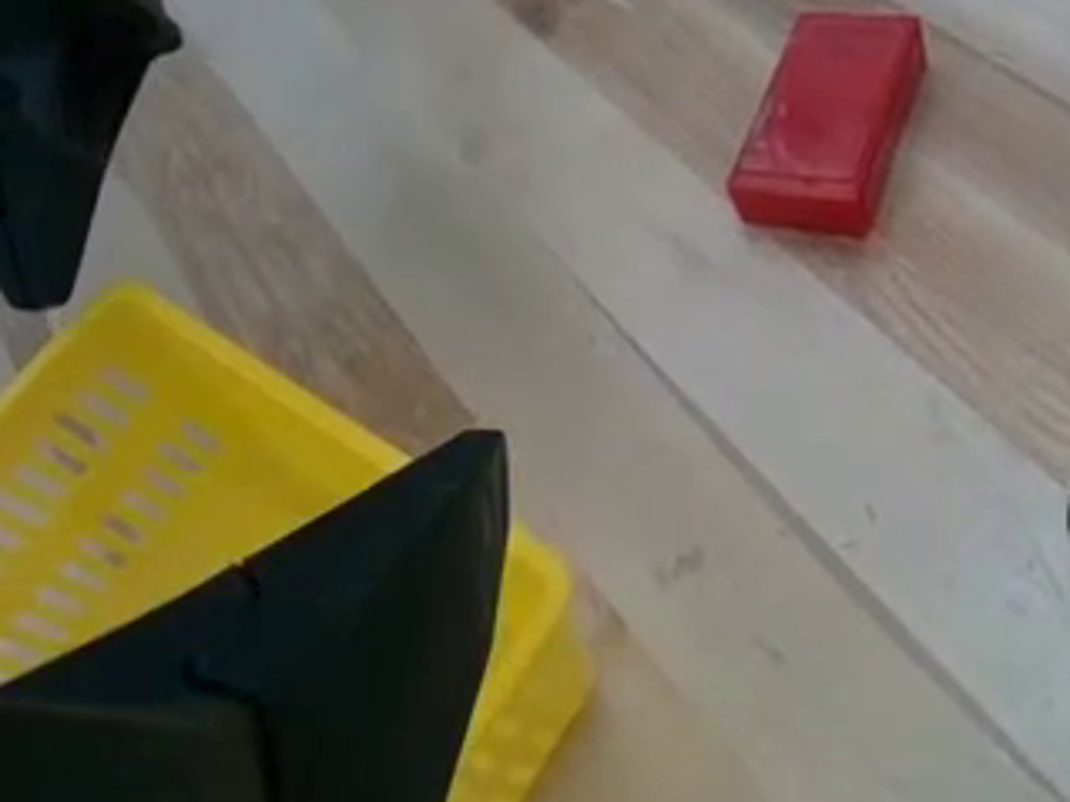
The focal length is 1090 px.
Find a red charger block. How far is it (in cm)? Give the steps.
Pixel: (806, 182)
Edges: (767, 98), (897, 142)
Size in pixels = √((897 − 767)² + (142 − 98)²) = 137 px
Real size ≈ 3.6 cm
Depth = focal length × real size ÷ size in pixels = 1090 × 3.6 ÷ 137 = 28.6 cm
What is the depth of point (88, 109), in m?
0.264
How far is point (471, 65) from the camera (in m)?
0.357
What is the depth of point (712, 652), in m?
0.229
